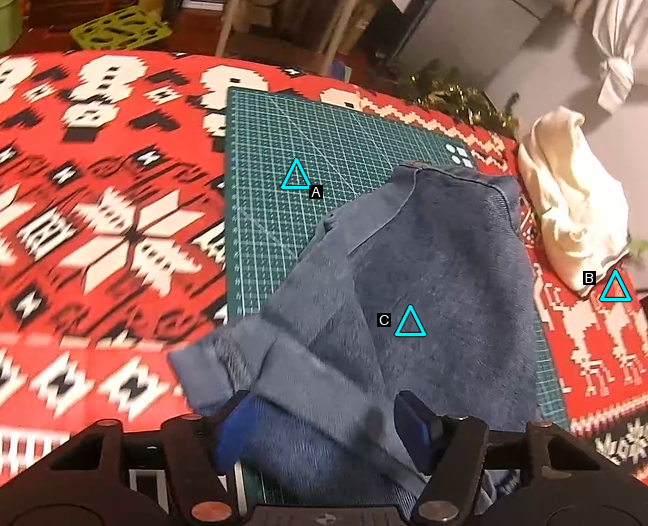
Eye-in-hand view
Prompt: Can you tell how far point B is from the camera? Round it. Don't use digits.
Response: Nineteen inches

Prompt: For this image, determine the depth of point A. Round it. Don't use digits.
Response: Thirteen inches

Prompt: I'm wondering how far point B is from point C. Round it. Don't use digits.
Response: Eighteen inches

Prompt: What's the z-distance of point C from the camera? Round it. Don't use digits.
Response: Nine inches

